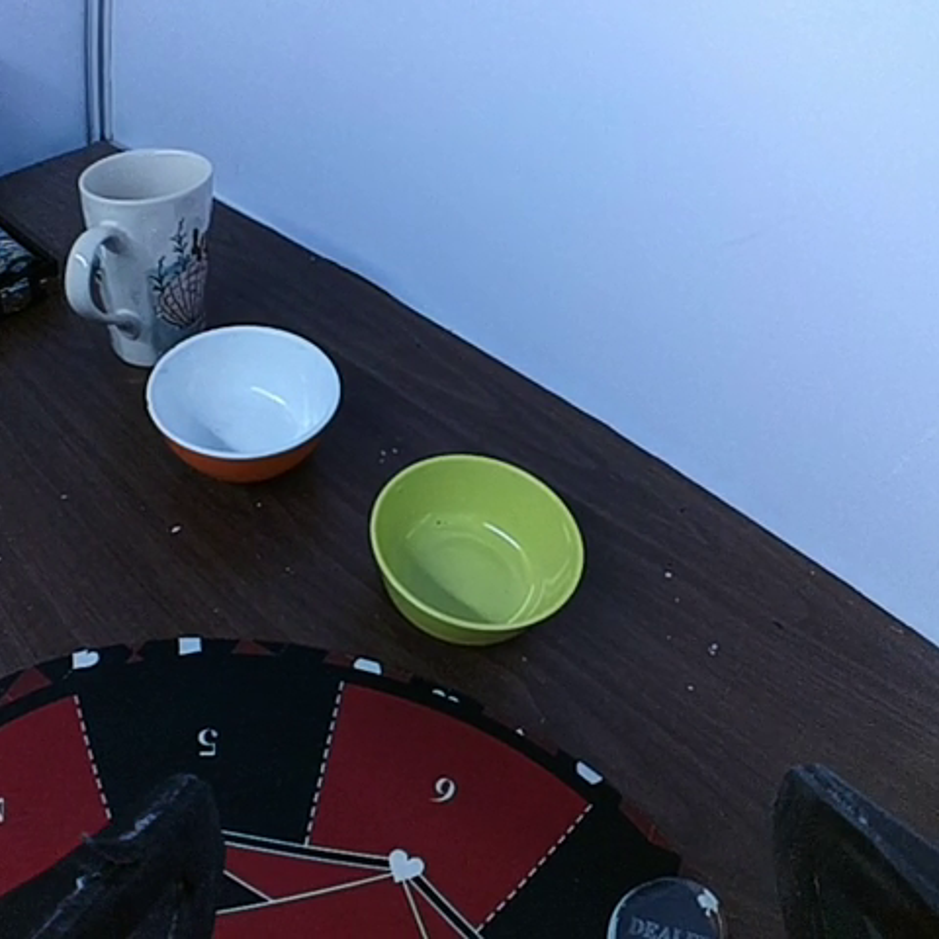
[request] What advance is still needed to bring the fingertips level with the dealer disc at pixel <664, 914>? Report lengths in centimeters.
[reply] 9.2 centimeters
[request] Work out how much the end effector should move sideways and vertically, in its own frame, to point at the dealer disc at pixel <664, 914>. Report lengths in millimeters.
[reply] 83 millimeters to the right, 215 millimeters down
